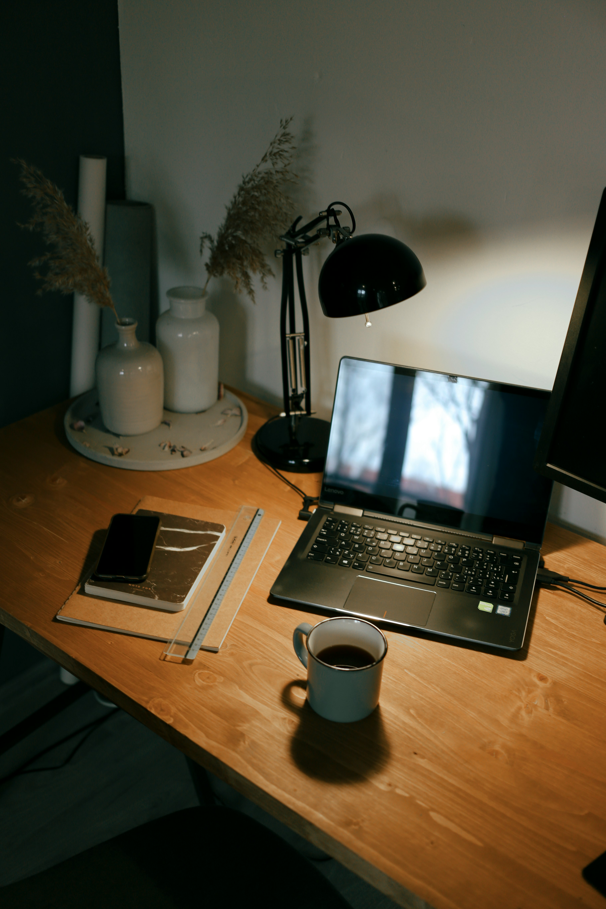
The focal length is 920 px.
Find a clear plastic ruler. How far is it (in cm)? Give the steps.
Location: (224, 585)
Opposite edges: (181, 662), (263, 511)
Apparent size = √((263 − 181)² + (662 − 511)²) = 172 px
Actual size ≈ 23.1 cm
Depth = focal length × actual size ÷ apparent size = 920 × 23.1 ÷ 172 = 123.6 cm
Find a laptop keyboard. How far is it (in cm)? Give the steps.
Location: (418, 557)
Opposite edges: (316, 537), (518, 577)
Apparent size = √((518 − 316)² + (577 − 537)²) = 206 px
Actual size ≈ 28.6 cm
Depth = focal length × actual size ÷ apparent size = 920 × 28.6 ÷ 206 = 127.7 cm
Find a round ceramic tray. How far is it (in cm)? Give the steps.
Location: (162, 439)
Opposite edges: (67, 437), (245, 430)
Apparent size = √((245 − 67)² + (437 − 430)²) = 178 px
Actual size ≈ 29.9 cm
Depth = focal length × actual size ÷ apparent size = 920 × 29.9 ÷ 178 = 154.5 cm
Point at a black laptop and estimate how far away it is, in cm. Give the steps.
Location: (427, 504)
Opposite edges: (411, 625), (443, 374)
Apparent size = √((443 − 411)² + (625 − 374)²) = 253 px
Actual size ≈ 36.2 cm
Depth = focal length × actual size ÷ apparent size = 920 × 36.2 ÷ 253 = 131.6 cm
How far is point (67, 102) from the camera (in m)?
1.547
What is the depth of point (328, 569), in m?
1.258
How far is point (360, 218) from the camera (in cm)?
143.7
